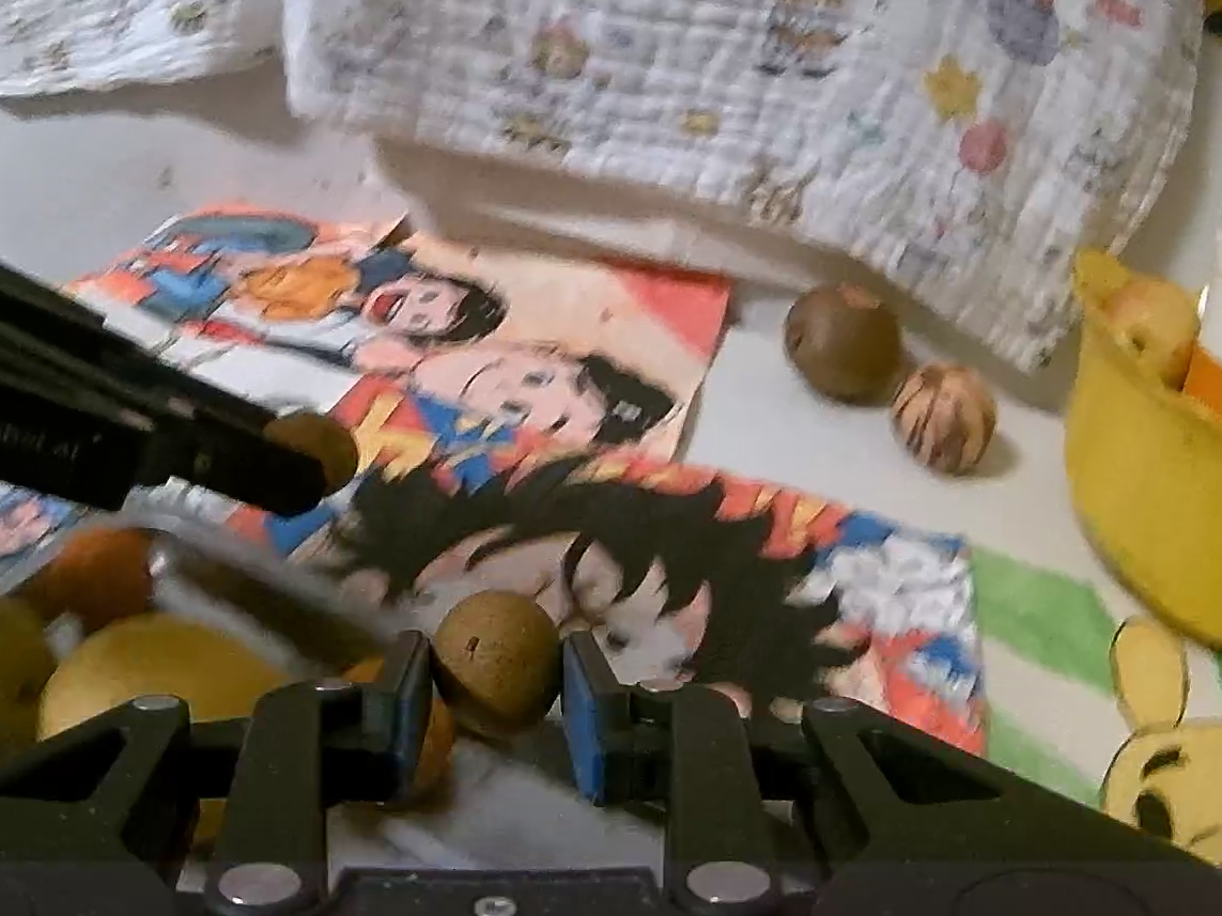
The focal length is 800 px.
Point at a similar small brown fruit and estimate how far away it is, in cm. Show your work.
Position in the image: (496, 661)
Endpoints: (485, 591), (517, 733)
Span in pixels = √((517 - 485)² + (733 - 591)²) = 146 px
Actual span ≈ 2.6 cm
Depth = focal length · actual span / span in pixels = 800 · 2.6 / 146 = 14.2 cm
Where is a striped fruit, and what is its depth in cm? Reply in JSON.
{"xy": [944, 418], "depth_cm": 30.8}
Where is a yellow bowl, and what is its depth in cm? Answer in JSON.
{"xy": [1182, 516], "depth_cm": 21.0}
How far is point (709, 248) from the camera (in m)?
0.404
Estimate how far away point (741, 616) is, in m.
0.251
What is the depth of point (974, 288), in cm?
33.5
